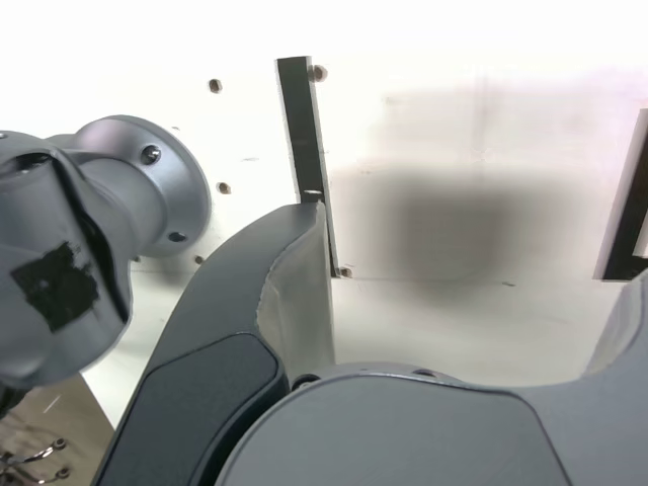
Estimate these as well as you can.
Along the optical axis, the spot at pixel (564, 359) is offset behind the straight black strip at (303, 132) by 1.9 inches.
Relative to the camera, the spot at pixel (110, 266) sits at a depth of 8.5 inches.
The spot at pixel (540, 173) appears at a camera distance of 8.8 inches.
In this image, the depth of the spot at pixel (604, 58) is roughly 7.5 inches.
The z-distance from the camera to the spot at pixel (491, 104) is 8.3 inches.
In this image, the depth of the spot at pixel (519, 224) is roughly 9.5 inches.
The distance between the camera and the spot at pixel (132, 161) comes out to 9.8 inches.
